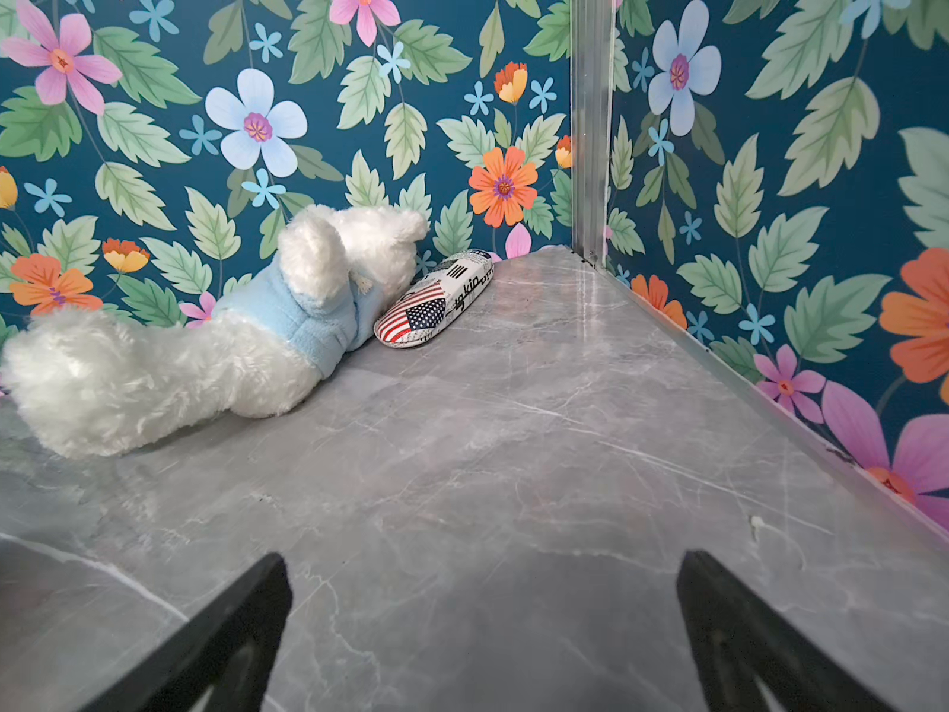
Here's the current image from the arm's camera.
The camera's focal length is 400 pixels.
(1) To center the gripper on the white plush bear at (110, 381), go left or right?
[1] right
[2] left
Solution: [2] left
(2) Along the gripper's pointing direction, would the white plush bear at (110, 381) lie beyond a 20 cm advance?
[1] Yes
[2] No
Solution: [2] No
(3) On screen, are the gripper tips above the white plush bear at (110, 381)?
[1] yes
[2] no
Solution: [2] no
